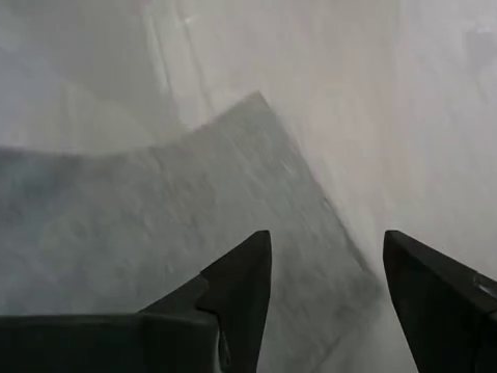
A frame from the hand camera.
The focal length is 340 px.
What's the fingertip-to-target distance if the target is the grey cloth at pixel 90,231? roughly 4.6 inches
